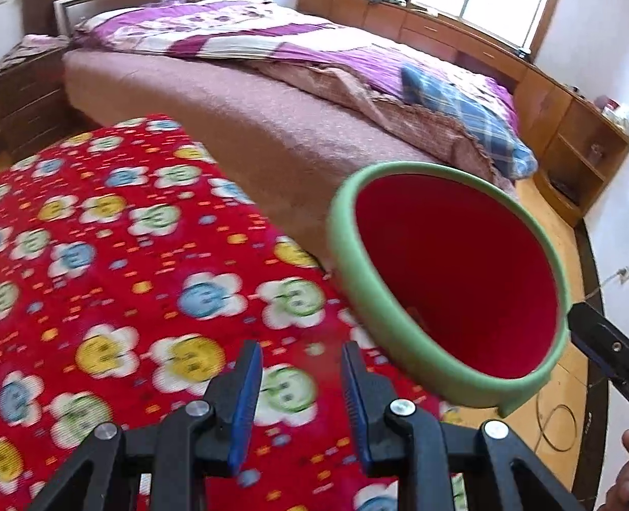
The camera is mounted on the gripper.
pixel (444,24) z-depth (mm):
1983
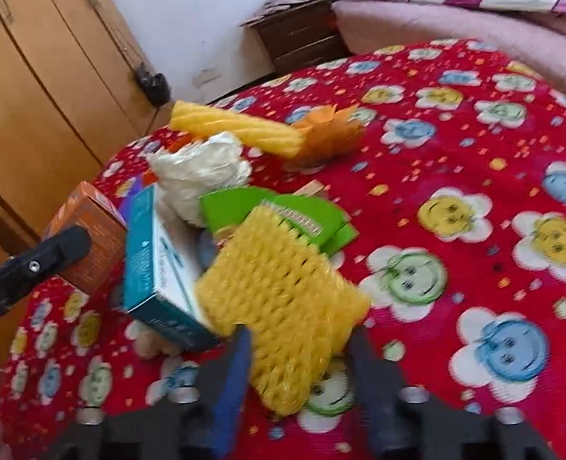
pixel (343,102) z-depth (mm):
269
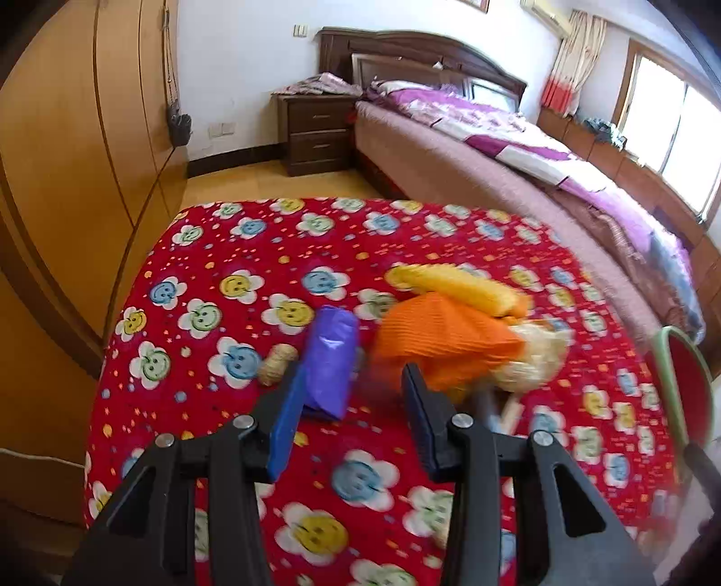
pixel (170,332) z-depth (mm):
184
